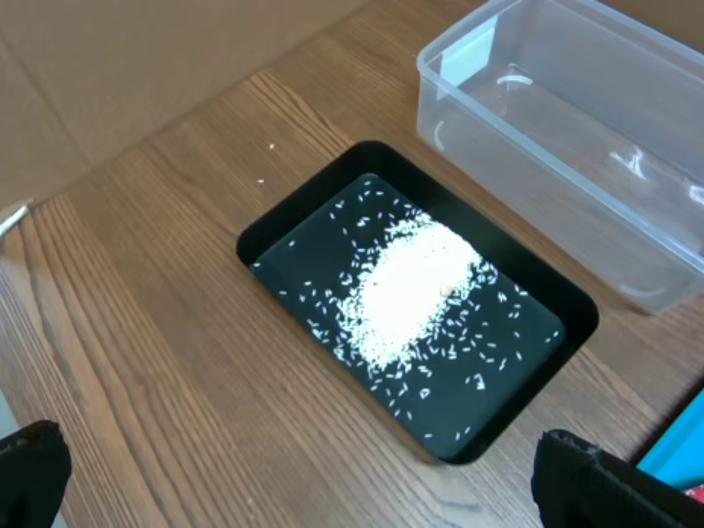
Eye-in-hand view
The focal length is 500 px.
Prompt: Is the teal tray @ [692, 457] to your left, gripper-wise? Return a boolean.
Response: False

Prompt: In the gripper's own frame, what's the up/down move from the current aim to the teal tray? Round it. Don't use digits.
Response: Twenty-two centimetres down.

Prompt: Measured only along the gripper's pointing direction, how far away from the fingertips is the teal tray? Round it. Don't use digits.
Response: Twenty centimetres.

